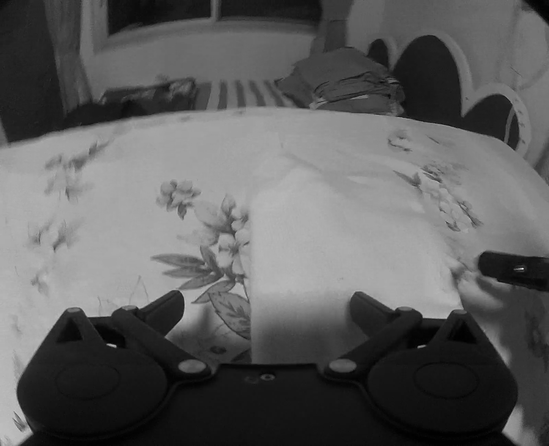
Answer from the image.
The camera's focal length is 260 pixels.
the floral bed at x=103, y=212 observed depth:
0.238 meters
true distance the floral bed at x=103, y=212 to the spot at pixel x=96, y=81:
1.821 meters
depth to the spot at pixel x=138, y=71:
1.336 meters
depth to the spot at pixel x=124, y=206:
0.246 meters
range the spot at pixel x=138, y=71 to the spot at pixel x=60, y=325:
1.907 meters
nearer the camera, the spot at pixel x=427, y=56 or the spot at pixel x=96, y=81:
the spot at pixel x=427, y=56
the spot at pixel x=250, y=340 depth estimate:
0.168 meters
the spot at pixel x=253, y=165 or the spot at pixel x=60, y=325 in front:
the spot at pixel x=60, y=325
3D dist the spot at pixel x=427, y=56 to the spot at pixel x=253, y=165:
1.378 meters
